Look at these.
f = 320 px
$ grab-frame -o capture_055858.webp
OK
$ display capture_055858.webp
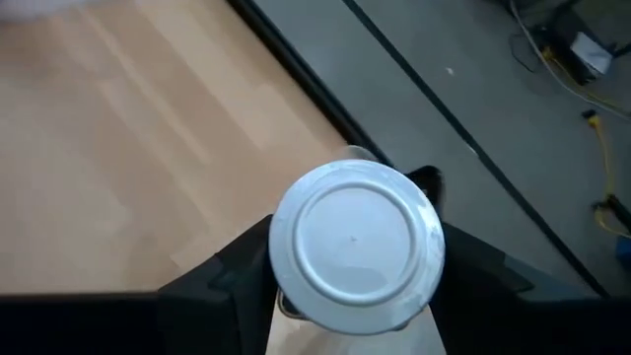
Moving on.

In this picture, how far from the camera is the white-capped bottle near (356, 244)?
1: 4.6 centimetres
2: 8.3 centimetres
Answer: 2
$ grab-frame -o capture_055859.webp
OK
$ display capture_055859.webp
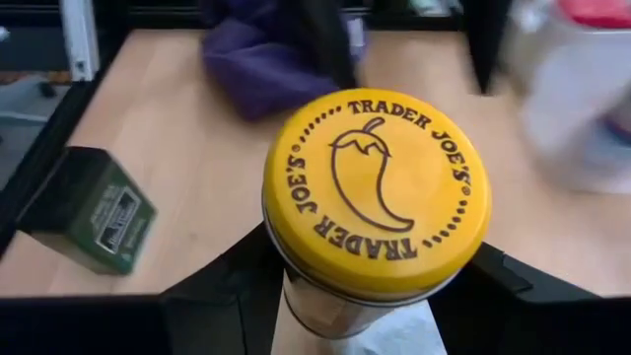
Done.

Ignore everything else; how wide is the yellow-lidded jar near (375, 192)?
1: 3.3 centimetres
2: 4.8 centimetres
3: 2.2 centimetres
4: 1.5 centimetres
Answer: 2
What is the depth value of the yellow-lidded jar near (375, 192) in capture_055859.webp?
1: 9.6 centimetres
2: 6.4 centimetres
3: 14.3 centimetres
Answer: 2
